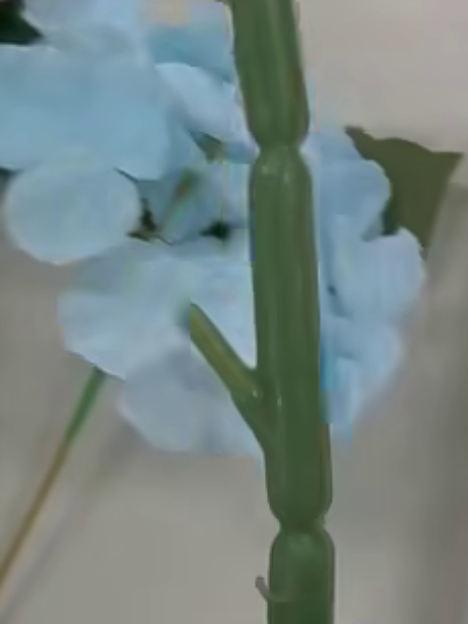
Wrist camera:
70cm: is point (x=53, y=493) farther than that from the camera?
=> nope
Estimate the camera's range to point (x=1, y=35). Use centimeters.
=> 33.8
Which sits in front relative to the camera, point (x=17, y=154) or point (x=90, y=570)?
=> point (x=17, y=154)
How far away from the viewer does point (x=17, y=355) sit in centimeters?
=> 32.4
How far from point (x=17, y=355) is point (x=392, y=495) in centimeters?
=> 15.5
What's the depth of point (x=392, y=495) in this frame in centimeters?
=> 28.0
Could you estimate how far point (x=392, y=181) is from the camera in centimeters?
=> 29.2
How long would a straight line from point (x=90, y=570) to point (x=392, y=181) be in centimeters?
=> 18.3
